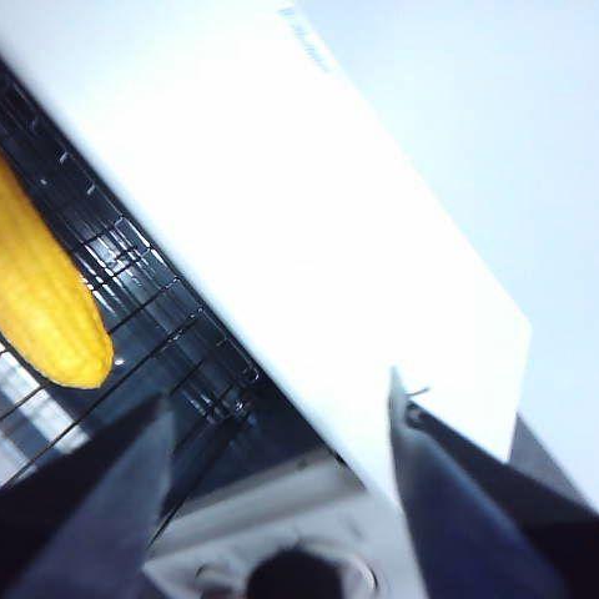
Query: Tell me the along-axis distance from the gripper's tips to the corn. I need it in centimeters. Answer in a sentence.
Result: Counting only the direction the gripper points, the corn is ahead of the jaw tips by 11.1 cm.
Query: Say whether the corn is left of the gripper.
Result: yep
